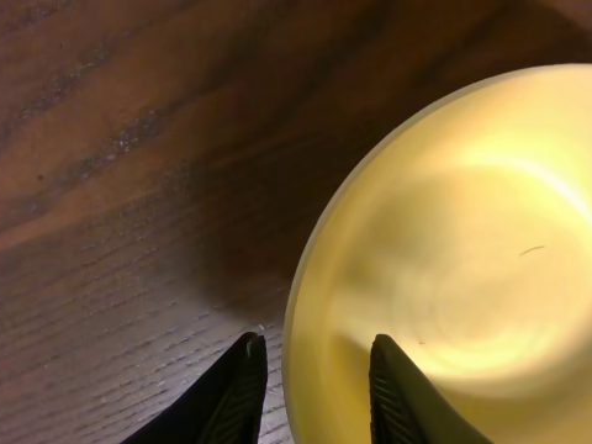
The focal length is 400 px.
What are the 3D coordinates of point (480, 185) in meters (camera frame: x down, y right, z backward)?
(-0.010, 0.052, -0.111)

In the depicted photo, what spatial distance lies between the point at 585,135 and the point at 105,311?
0.14 metres

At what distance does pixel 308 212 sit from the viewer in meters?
0.12

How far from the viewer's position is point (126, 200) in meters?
0.13

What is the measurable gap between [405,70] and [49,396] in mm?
152

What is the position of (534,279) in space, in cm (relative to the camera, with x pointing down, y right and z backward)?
(1.7, 7.1, -11.5)

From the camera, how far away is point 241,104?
123mm

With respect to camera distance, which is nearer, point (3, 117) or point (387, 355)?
point (387, 355)

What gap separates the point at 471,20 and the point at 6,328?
17.4 centimetres

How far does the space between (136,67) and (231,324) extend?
84 mm

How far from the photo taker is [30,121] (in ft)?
0.41

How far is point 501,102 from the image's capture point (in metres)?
0.09

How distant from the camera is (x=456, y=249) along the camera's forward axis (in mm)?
114

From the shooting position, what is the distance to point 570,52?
120mm

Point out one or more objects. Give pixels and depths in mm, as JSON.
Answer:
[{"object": "yellow bowl", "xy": [502, 247], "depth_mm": 114}]

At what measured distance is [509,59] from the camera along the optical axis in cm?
12.0

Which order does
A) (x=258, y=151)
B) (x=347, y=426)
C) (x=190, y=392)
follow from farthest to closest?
1. (x=258, y=151)
2. (x=347, y=426)
3. (x=190, y=392)

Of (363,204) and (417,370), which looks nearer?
(417,370)
